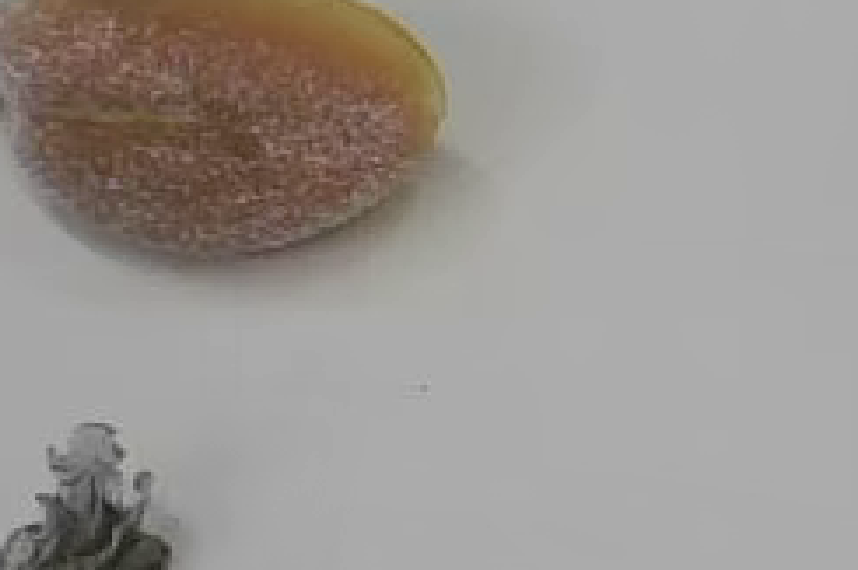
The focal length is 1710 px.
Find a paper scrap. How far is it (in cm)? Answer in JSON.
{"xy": [75, 536], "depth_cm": 35.9}
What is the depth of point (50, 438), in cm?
39.8
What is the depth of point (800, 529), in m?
0.383
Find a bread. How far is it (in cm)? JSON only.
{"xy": [208, 103], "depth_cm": 39.0}
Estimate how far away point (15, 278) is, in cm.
42.7
